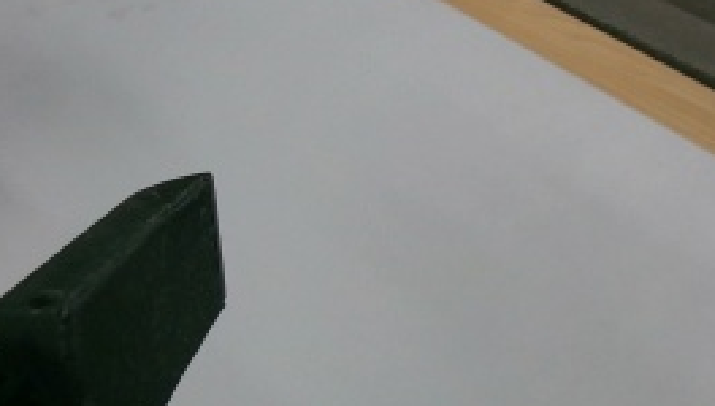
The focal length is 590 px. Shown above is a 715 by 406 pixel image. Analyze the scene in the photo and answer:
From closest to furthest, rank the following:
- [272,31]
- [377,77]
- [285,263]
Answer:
[285,263] < [377,77] < [272,31]

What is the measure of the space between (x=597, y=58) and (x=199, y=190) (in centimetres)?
43.0

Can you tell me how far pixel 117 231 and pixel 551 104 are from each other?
35.7 centimetres

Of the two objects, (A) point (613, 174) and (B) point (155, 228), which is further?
(A) point (613, 174)

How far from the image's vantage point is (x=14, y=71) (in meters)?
0.401

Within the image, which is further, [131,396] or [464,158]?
[464,158]

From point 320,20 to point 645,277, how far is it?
286 millimetres

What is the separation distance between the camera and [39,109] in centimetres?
38.3

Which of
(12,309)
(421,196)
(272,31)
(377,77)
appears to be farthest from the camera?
(272,31)

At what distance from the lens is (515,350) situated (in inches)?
11.47

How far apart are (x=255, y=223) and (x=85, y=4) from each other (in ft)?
0.775

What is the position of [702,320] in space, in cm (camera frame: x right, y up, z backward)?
(18.4, -6.4, -29.9)

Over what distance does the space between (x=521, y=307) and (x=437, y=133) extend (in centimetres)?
12.5

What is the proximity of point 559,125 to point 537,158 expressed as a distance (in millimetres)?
35

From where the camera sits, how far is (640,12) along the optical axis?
56.63 inches

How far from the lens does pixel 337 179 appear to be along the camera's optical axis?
13.83 inches

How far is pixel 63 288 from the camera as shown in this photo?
6.8 centimetres

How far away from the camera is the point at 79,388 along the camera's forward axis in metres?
0.067

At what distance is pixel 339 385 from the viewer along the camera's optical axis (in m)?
0.284

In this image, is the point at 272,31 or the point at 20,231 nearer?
the point at 20,231

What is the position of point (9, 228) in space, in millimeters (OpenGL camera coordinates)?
(-181, -13, -333)

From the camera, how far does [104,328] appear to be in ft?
0.232

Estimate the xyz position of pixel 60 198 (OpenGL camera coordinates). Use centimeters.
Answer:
(-16.1, 0.3, -34.4)
